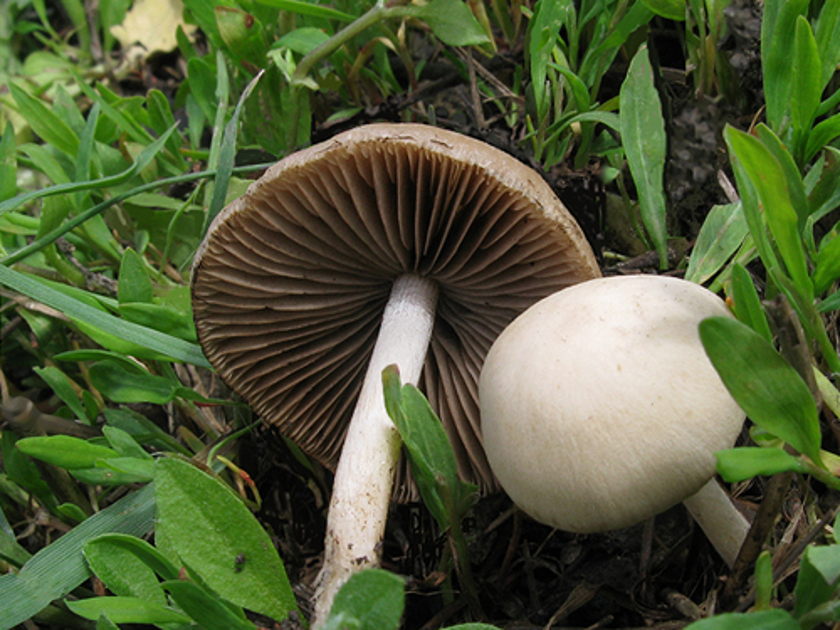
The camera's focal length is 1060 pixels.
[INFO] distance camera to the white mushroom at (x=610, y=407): 4 inches
